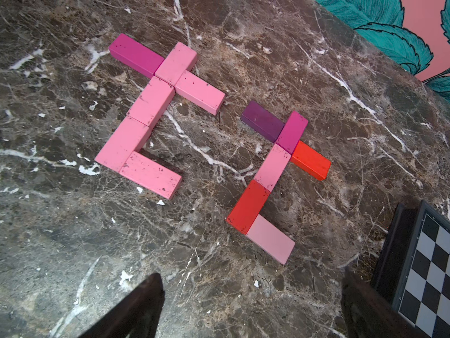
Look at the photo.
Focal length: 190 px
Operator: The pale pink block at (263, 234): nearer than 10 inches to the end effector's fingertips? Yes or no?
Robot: yes
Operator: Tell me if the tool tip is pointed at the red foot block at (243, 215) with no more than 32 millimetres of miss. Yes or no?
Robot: no
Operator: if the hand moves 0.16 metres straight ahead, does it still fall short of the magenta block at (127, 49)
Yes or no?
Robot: yes
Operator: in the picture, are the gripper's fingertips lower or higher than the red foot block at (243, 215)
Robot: lower
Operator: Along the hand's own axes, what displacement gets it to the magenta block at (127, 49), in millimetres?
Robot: left by 162, up by 112, forward by 219
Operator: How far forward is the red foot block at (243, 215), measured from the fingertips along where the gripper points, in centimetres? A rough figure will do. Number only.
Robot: 13
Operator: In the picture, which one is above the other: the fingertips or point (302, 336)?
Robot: the fingertips
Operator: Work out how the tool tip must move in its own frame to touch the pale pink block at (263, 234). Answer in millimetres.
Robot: right by 14, down by 82, forward by 120
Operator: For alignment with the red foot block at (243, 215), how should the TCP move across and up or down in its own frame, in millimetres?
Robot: left by 12, down by 62
